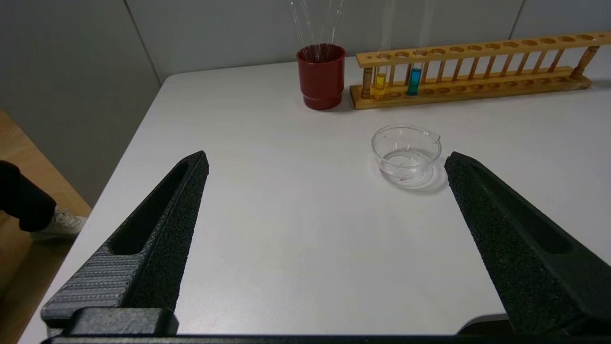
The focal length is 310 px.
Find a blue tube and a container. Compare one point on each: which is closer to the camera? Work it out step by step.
Blue tube: pixel (413, 81), depth ≈ 50.8 cm
Container: pixel (405, 153), depth ≈ 43.6 cm
Comparison: 43.6 < 50.8
Closer: container
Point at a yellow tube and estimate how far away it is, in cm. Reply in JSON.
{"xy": [380, 81], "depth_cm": 51.3}
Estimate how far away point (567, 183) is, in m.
0.378
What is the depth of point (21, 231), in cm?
136.9
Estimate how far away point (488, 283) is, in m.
0.297
